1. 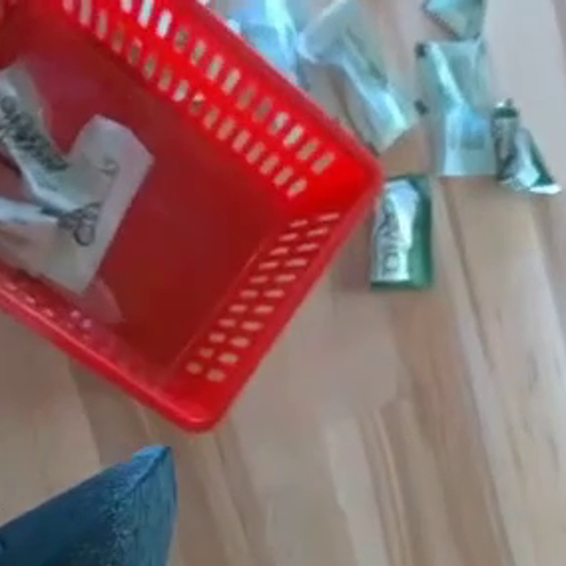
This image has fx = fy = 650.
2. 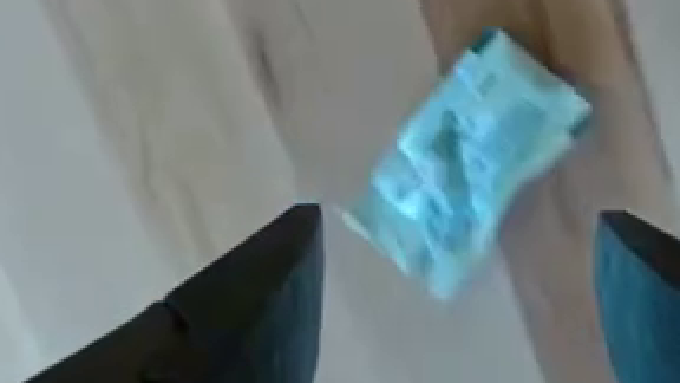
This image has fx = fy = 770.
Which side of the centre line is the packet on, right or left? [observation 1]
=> Right.
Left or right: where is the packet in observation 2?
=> Right.
